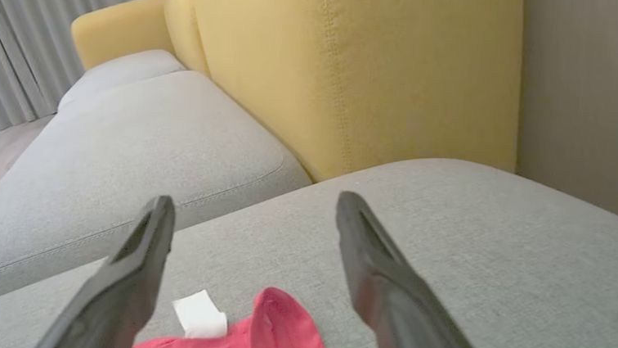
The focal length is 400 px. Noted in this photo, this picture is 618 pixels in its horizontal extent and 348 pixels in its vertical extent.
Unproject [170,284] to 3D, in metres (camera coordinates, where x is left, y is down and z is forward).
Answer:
(0.106, 0.085, 0.297)

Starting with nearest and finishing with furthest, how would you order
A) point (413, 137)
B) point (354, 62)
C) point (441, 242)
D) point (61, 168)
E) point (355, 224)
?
point (355, 224)
point (441, 242)
point (354, 62)
point (413, 137)
point (61, 168)

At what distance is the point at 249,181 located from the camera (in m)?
0.551

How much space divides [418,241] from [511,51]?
384 millimetres

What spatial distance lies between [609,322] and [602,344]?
0.058 ft

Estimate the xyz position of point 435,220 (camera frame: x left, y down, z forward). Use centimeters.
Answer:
(-9.7, 3.7, 33.2)

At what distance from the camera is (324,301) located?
26.0cm

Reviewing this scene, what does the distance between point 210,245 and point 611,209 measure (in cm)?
53.5

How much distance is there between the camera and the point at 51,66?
2967mm

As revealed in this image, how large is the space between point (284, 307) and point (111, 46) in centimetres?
265.3

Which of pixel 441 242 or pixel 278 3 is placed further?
pixel 278 3

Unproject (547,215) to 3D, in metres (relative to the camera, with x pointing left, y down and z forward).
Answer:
(-0.177, 0.032, 0.329)

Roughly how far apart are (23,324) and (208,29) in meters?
1.089

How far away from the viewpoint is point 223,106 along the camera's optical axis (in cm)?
84.8

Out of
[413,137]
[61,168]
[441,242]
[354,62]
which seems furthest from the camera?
[61,168]

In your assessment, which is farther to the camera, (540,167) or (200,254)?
(540,167)

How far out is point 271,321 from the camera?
0.234m

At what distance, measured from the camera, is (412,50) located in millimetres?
513

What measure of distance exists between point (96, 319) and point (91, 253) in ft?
1.576

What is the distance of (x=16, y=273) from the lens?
453 mm

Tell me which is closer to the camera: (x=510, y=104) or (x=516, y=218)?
(x=516, y=218)

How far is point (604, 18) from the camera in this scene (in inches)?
20.02

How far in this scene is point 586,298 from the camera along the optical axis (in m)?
0.245
